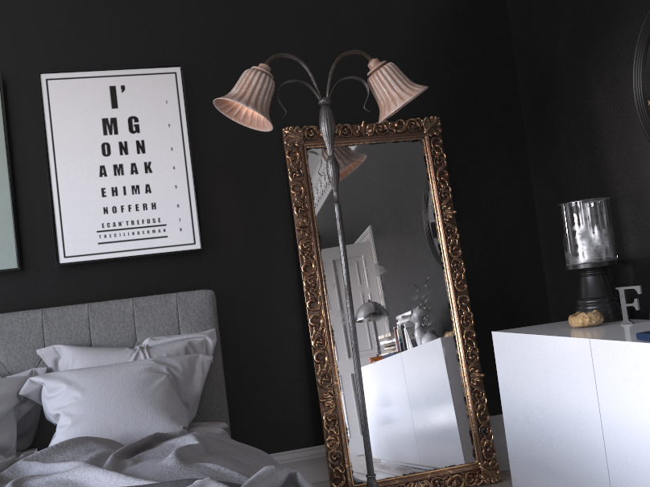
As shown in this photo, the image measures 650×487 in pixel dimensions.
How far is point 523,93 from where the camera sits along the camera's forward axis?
4530mm

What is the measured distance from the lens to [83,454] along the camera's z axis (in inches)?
107

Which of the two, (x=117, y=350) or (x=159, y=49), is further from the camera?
(x=159, y=49)

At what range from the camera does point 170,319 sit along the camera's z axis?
3.84m

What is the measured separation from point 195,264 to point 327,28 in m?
1.64

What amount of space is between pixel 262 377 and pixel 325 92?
173cm

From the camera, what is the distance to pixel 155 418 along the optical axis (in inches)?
125

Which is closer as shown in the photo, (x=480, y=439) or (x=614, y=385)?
(x=614, y=385)

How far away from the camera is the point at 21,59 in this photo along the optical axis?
3.97 m

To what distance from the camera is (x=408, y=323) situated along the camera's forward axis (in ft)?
13.7

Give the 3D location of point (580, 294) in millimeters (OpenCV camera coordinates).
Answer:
(1315, 262, 3673)

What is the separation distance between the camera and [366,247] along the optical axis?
13.7ft

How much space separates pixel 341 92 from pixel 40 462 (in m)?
2.70

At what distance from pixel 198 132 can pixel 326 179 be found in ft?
2.59

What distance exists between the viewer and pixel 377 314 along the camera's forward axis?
13.6 ft

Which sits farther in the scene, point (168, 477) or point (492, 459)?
point (492, 459)

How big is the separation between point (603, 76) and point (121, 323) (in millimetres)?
2845

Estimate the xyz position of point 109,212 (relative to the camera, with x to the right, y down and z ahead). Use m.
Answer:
(-1.19, -0.17, 3.94)

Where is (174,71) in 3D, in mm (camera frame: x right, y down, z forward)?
(-860, -984, 4085)

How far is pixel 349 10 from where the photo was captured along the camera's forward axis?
439cm

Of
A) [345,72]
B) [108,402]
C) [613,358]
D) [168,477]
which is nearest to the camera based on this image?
[168,477]

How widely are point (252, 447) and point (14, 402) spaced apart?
117 cm

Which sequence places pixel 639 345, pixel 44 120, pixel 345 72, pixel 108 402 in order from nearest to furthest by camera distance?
1. pixel 639 345
2. pixel 108 402
3. pixel 44 120
4. pixel 345 72
